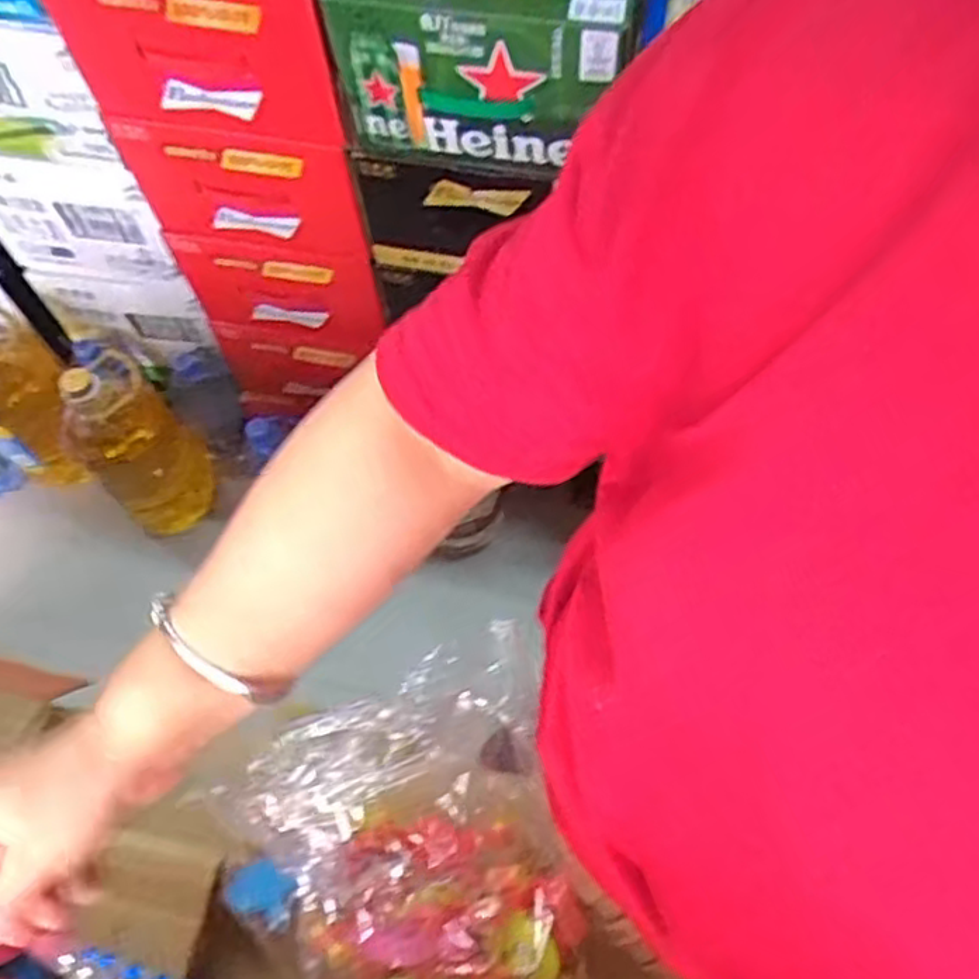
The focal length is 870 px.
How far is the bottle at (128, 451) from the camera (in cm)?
136.0
